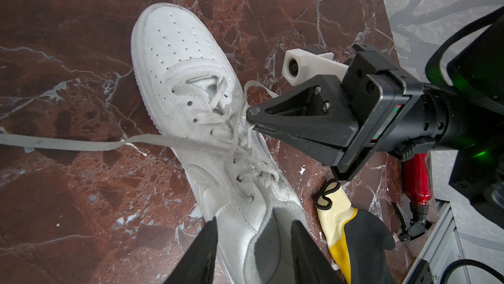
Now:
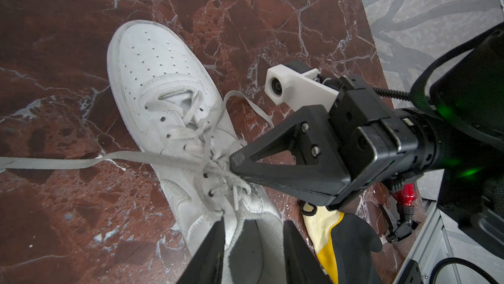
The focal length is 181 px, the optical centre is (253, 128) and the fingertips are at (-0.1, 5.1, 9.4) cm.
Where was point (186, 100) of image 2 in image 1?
[211, 86]
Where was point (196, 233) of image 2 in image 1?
[223, 218]
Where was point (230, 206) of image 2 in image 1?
[259, 192]
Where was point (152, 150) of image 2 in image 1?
[178, 134]
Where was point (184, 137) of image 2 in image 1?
[211, 121]
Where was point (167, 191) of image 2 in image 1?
[192, 177]
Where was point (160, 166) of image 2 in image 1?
[186, 151]
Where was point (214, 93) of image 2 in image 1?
[236, 81]
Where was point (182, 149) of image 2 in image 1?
[209, 134]
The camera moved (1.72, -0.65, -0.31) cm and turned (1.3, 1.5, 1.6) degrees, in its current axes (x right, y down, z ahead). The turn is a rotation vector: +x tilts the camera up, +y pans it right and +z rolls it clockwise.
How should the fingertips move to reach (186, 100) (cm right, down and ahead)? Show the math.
Match in image 1: (211, 86)
Lens distortion: small
Without the rotation = (211, 86) rotated by (-1.3, -1.5, -1.6) degrees = (205, 91)
Disparity in x = 205 − 186 = 19 px
Pixels from centre = 205 − 253 = -48 px
Depth = (focal length × move right − pixels from centre × move ahead) / disparity = (181 × 1.72 − (-48) × (-0.31)) / 19 = (311.32 − 14.88) / 19 = 296.44 / 19 = 15.6 cm
Right of the camera ≈ -5.8 cm
Down from the camera ≈ -2.2 cm
From the fingertips = (right, down, depth) − fingertips = (-5.8, -2.2, 15.6) − (-0.1, 5.1, 9.4) = (-5.7, -7.3, 6.2) cm
Between the fingers? no
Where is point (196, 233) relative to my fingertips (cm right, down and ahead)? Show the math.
Match in image 1: (223, 218)
Lens distortion: small
Without the rotation = (223, 218) rotated by (-1.3, -1.5, -1.6) degrees = (220, 224)
Disparity in x = 220 − 196 = 24 px
Pixels from centre = 220 − 253 = -33 px
Depth = (focal length × move right − pixels from centre × move ahead) / disparity = (181 × 1.72 − (-33) × (-0.31)) / 24 = (311.32 − 10.23) / 24 = 301.09 / 24 = 12.5 cm
Right of the camera ≈ -3.9 cm
Down from the camera ≈ 6.8 cm
From the fingertips = (right, down, depth) − fingertips = (-3.9, 6.8, 12.5) − (-0.1, 5.1, 9.4) = (-3.8, 1.7, 3.1) cm
Between the fingers? no
